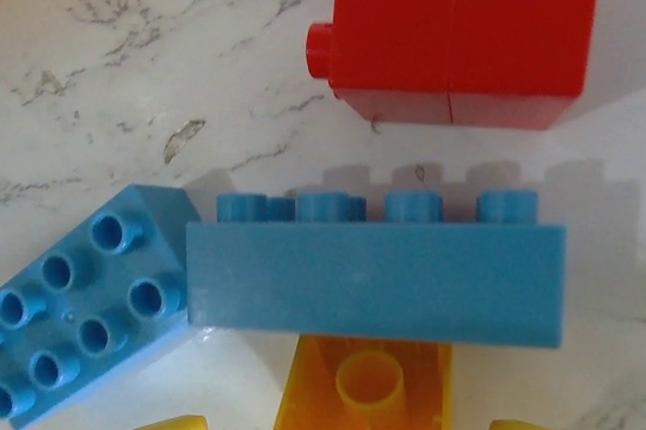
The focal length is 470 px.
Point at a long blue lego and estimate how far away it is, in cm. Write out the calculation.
Location: (376, 286)
Endpoints: (188, 255), (564, 270)
Span in the image = √((564 − 188)² + (270 − 255)²) = 376 px
True span ≈ 6.2 cm
Depth = focal length × true span ÷ span in the image = 470 × 6.2 ÷ 376 = 7.8 cm
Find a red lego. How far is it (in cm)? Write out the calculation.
Location: (459, 43)
Endpoints: (306, 50), (589, 50)
Span in the image = 589 − 306 = 283 px
True span ≈ 4.3 cm
Depth = focal length × true span ÷ span in the image = 470 × 4.3 ÷ 283 = 7.1 cm
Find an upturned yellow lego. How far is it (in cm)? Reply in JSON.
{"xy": [364, 419], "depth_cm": 8.7}
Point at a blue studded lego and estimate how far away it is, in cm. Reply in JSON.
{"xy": [72, 318], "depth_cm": 10.5}
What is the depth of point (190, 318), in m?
0.084
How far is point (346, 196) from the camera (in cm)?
8.4
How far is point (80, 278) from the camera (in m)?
0.100
